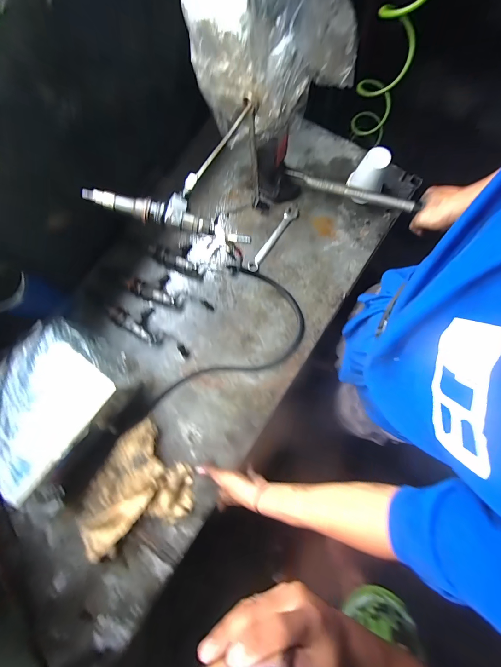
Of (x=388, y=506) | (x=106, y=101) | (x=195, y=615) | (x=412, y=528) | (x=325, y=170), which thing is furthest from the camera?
(x=195, y=615)

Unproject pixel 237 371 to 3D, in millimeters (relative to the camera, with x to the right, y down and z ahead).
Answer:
(-27, 81, 612)

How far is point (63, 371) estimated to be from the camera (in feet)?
1.676

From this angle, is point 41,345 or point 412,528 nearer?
point 412,528

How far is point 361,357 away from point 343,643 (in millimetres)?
372

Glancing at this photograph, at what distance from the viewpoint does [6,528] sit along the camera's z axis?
0.552 m

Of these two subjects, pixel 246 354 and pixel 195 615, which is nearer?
pixel 246 354

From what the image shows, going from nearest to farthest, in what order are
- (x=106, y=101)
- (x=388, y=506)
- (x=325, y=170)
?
(x=388, y=506)
(x=106, y=101)
(x=325, y=170)

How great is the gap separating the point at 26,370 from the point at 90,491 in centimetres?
25.6

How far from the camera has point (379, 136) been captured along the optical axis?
841mm

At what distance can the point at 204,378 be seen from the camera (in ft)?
2.005

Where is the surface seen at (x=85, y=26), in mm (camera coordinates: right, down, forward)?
(-255, -476, 452)

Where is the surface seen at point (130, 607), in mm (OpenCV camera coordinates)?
(-224, 511, 543)

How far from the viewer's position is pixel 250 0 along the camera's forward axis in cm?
33.4

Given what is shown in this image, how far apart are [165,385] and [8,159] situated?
17.84 inches

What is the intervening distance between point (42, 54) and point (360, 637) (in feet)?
2.704

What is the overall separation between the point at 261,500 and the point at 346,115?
0.989 metres

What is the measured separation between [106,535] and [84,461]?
14.8 centimetres

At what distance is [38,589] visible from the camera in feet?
1.712

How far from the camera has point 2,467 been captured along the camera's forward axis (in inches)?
18.82

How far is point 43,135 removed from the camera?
466mm

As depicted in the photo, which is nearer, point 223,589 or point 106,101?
point 106,101

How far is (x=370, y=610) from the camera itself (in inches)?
31.31
